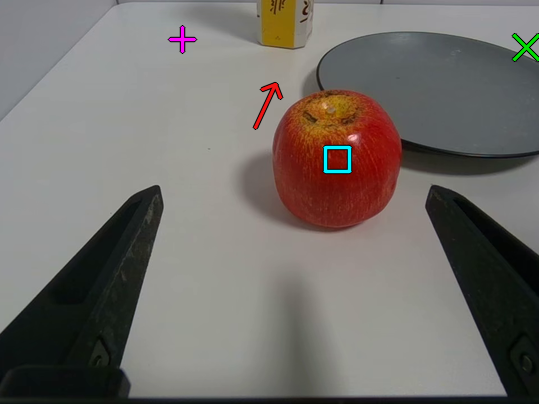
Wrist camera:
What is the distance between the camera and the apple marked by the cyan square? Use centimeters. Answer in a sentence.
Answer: The depth of the apple marked by the cyan square is 18.8 centimeters.
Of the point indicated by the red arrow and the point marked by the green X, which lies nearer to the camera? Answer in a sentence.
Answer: Of the point indicated by the red arrow and the point marked by the green X, the one in front from the camera's view is the point indicated by the red arrow.
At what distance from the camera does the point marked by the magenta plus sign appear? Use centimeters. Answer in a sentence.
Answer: Relative to the camera, the point marked by the magenta plus sign sits at a depth of 44.5 centimeters.
